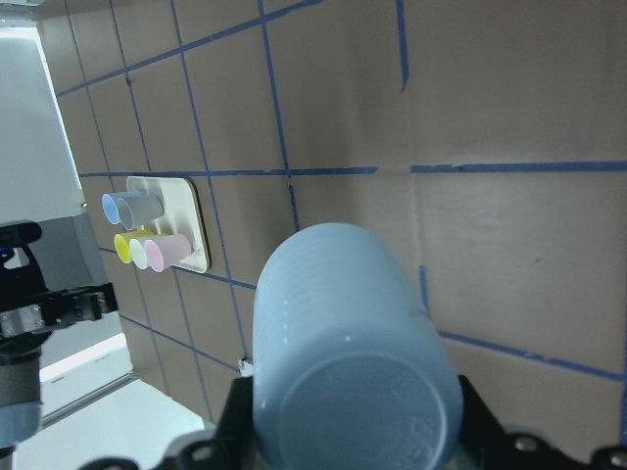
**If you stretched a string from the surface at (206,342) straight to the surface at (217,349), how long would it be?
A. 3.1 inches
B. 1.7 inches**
B

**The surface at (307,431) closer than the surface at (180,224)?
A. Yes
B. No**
A

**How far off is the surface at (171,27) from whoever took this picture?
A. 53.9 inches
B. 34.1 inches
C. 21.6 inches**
B

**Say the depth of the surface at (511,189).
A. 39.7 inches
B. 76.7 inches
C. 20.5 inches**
C

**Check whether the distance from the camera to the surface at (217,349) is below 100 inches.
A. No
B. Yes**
B

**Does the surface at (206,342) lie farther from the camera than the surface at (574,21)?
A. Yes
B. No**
A

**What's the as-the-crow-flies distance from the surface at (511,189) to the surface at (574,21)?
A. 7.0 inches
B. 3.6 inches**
A

